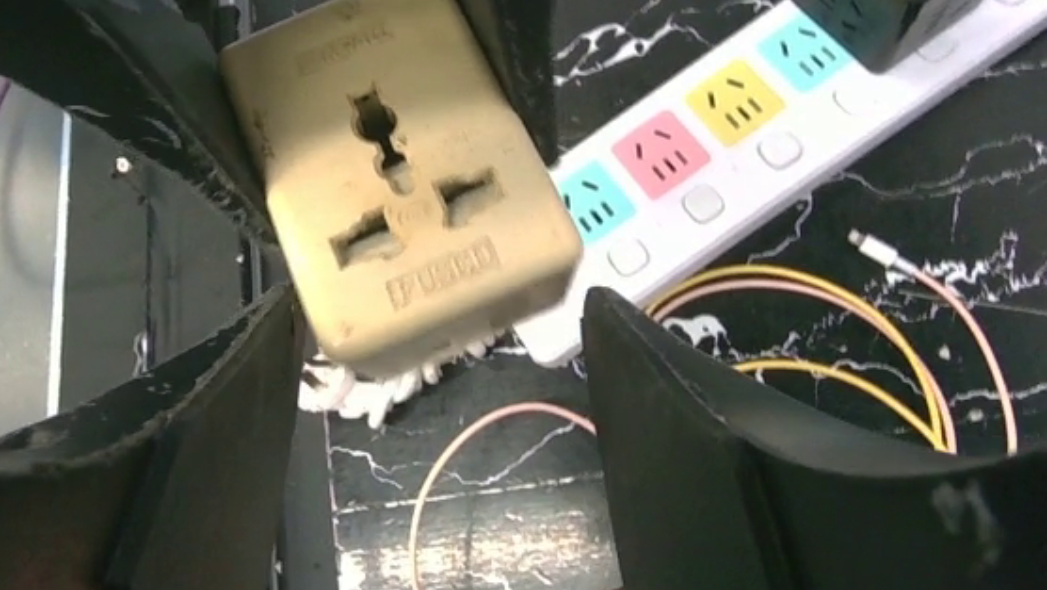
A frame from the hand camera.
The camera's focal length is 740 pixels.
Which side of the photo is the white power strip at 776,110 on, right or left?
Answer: right
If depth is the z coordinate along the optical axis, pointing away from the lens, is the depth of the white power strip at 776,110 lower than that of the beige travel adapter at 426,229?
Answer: no
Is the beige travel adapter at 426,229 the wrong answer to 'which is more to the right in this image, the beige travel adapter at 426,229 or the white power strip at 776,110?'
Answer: yes
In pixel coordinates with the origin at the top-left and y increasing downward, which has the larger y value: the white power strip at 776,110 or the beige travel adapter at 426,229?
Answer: the beige travel adapter
